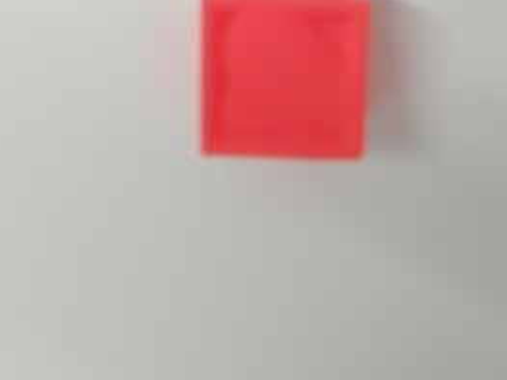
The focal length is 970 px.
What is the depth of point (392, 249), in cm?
38.9
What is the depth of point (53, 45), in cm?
36.4
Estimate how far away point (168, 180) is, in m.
0.38
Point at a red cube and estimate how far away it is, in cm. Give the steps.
Pixel: (282, 41)
Edge pixels: (203, 69), (365, 69)
Size in the image = 365 - 203 = 162 px
True size ≈ 5.2 cm
Depth = focal length · true size / size in the image = 970 · 5.2 / 162 = 31.1 cm
